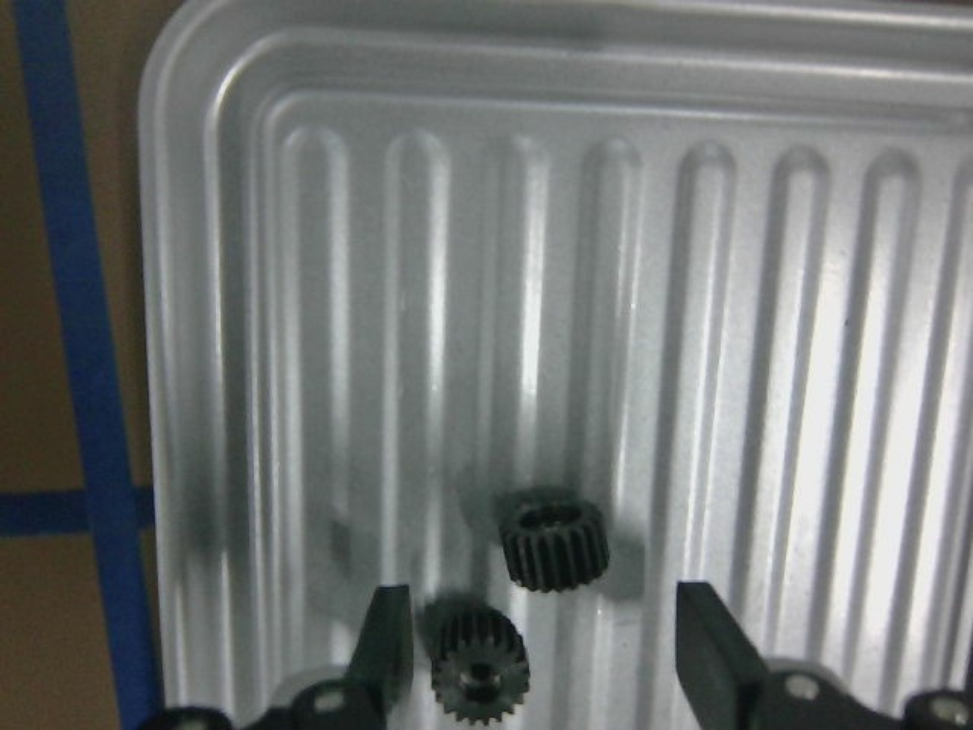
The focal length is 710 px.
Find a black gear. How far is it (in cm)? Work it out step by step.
Location: (481, 669)
Endpoints: (432, 666), (528, 666)
Apparent span = 528 - 432 = 96 px
True span ~ 2.1 cm
Depth = focal length * true span / apparent span = 710 * 2.1 / 96 = 15.5 cm
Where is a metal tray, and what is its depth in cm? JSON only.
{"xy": [640, 259], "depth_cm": 15.5}
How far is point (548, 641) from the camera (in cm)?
16.9
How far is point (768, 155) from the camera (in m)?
0.153
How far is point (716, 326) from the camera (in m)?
0.159
